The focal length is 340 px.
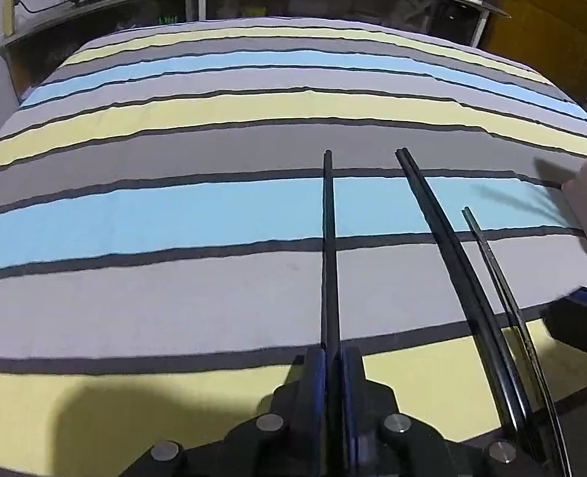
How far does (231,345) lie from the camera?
0.418ft

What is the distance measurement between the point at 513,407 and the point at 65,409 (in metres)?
0.189

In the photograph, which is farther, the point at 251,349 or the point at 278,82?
the point at 278,82

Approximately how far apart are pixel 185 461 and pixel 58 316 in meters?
0.107

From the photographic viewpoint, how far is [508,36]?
107.1 cm

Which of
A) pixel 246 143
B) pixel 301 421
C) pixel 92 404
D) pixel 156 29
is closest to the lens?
pixel 301 421

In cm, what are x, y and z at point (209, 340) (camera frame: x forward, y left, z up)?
(12.8, 3.4, -4.0)

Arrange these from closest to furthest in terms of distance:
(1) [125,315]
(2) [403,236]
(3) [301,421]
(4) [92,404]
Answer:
(3) [301,421] < (4) [92,404] < (1) [125,315] < (2) [403,236]

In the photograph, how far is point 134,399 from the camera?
0.362ft

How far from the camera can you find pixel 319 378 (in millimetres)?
96

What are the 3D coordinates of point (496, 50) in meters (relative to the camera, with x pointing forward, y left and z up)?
(1.131, -0.848, 0.862)

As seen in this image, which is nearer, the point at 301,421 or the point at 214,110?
the point at 301,421

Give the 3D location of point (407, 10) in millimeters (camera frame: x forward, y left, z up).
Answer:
(1194, -460, 1024)

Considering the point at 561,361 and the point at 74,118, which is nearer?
the point at 561,361

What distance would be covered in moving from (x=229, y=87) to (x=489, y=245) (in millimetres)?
224

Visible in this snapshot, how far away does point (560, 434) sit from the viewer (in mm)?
98

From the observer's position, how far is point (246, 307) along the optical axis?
13.8 centimetres

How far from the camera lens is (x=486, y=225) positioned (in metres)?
0.176

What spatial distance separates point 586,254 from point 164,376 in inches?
10.21

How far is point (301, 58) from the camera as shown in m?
0.304

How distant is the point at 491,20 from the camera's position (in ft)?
3.390

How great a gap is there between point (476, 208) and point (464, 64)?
0.303 meters

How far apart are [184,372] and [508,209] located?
8.10 inches
